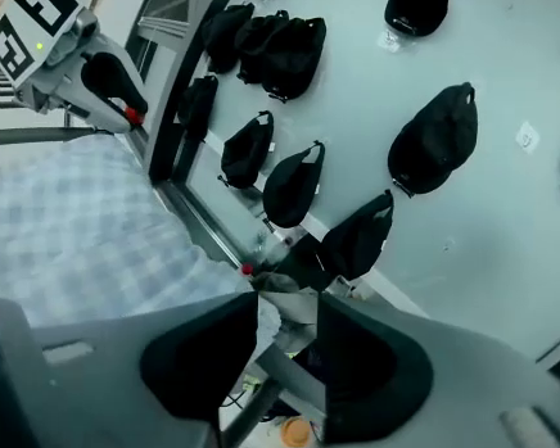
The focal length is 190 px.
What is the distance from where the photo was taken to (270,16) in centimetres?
36.6

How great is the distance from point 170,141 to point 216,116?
0.271 metres

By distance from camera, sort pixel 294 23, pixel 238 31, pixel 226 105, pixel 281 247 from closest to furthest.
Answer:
pixel 294 23 → pixel 238 31 → pixel 226 105 → pixel 281 247

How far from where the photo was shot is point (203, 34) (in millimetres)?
442

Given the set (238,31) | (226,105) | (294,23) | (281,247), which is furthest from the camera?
(281,247)

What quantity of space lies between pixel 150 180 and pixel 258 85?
66.7 centimetres

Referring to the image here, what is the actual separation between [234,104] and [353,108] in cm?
40.2

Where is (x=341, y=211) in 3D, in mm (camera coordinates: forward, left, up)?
(496, -160, 32)

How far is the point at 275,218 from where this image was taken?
52.5cm

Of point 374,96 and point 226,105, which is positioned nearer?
point 374,96

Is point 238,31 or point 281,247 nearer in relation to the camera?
point 238,31

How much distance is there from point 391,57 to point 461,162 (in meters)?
0.297

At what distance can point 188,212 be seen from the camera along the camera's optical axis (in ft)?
2.744

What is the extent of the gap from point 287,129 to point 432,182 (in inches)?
15.60

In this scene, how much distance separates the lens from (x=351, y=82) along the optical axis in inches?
15.20

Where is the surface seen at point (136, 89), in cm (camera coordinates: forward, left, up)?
(16.9, 17.6, 15.6)

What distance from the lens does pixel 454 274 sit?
0.387 metres

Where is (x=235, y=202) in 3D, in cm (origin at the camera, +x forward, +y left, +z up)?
(80.6, 18.7, 9.0)

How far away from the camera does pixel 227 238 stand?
837 millimetres

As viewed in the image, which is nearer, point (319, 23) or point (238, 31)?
point (319, 23)

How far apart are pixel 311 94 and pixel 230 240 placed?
645 millimetres

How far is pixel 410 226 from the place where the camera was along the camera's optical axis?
1.366ft

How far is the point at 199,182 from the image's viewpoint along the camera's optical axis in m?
0.896
